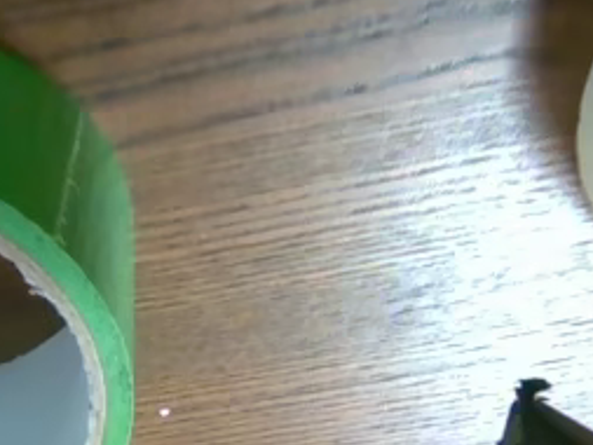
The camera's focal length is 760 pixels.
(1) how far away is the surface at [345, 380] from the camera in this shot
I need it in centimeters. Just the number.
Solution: 18.9
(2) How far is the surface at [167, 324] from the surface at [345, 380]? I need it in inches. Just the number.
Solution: 1.8
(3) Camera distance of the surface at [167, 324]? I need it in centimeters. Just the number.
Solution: 17.1
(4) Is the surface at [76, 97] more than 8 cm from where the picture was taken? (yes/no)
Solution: yes
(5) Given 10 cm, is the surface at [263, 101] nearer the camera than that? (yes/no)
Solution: no
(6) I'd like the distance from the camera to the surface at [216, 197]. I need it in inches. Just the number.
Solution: 6.2
